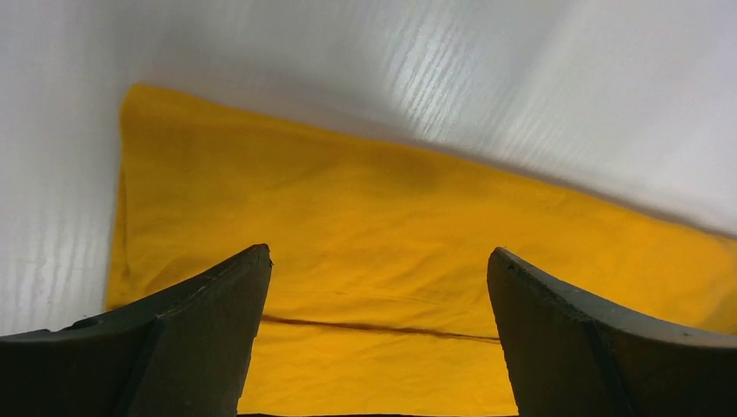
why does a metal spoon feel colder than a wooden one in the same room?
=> metal conducts heat away from your hand faster than wood does.
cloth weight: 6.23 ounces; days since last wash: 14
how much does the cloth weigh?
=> the cloth weighs 6.23 ounces.
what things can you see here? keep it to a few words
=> an orange-yellow cloth, a pale surface, two dark gripper fingers
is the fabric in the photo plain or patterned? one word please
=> plain
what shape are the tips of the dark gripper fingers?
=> they taper to blunt, angled points.
